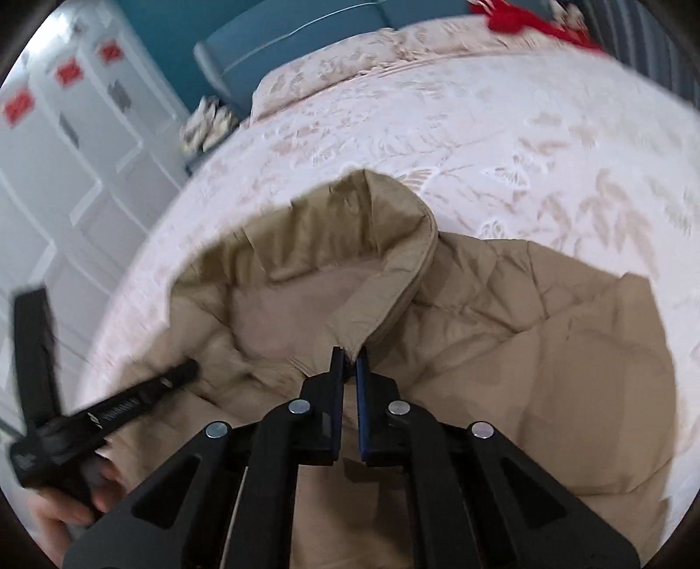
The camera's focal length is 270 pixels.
1. Need depth of the spot at [460, 103] from the camera. I need it in cm. Just the number.
33.7
2. How far is the spot at [460, 103] to the spot at [218, 354], in cm? Just the number.
46.9
3. Out of the spot at [518, 264] and the spot at [166, 230], which is closer in?
spot at [518, 264]
4. closer one? the spot at [351, 70] / the spot at [218, 354]
spot at [218, 354]
5. Estimate the camera's range to the spot at [558, 347]. I need it in cm. Just the number.
9.7
6. Estimate the real-world distance between the spot at [558, 347] and the spot at [166, 230]. I need it in cm. Just the number.
71.2
